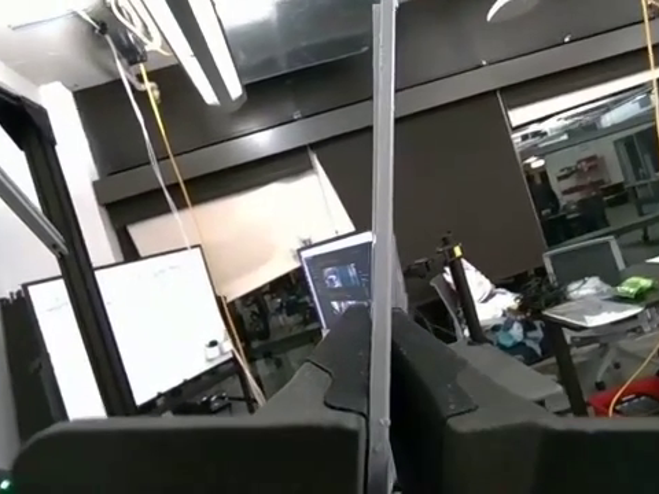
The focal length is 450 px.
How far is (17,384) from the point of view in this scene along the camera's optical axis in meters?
2.633

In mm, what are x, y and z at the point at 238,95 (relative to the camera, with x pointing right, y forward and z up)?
(-483, 2349, 804)

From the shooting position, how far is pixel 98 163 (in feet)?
11.636

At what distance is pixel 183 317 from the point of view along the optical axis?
129.09 inches

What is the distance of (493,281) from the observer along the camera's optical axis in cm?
343.5

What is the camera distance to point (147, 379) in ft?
9.557

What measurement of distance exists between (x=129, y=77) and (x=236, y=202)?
1.163 metres

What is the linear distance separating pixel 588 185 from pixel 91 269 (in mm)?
3862

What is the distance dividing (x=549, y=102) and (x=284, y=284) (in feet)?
8.587

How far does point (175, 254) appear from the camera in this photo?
3.371 metres

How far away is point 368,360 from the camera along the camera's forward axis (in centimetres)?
7.7

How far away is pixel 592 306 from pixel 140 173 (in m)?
3.251

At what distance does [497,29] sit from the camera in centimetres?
351.5

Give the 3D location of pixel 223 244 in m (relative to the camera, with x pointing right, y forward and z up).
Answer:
(-0.850, 3.555, 0.017)

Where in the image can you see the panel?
[380, 207]
